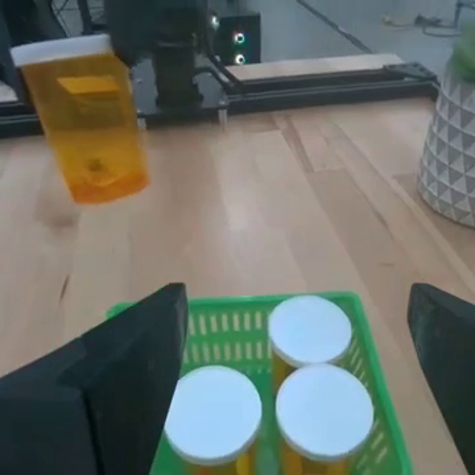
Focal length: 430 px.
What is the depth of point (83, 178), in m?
0.210
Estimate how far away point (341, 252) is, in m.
0.374
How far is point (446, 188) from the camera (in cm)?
39.2
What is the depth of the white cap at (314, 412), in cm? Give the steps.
True span ≈ 4.3 cm
Edges: (276, 412), (372, 412)
Apparent span = 372 − 276 = 96 px
Distance = focal length × true span ÷ apparent span = 430 × 4.3 ÷ 96 = 19.3 cm
